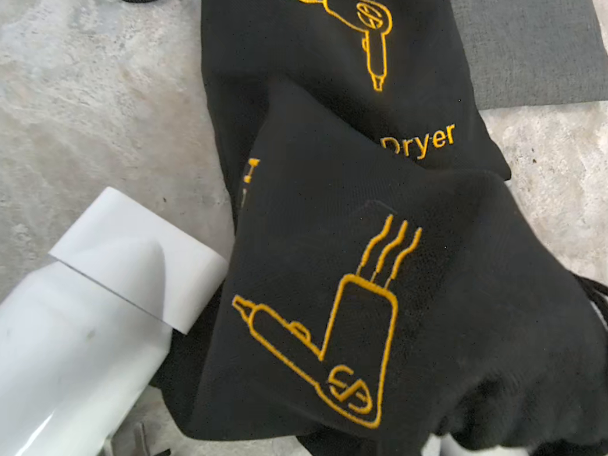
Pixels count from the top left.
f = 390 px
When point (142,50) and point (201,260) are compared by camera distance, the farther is point (142,50).
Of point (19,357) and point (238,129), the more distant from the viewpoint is point (238,129).
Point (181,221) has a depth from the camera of 25.4 cm.
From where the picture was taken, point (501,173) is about 26.6 cm away.
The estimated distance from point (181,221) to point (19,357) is 10.0 cm.
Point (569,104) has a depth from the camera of 34.9 cm.
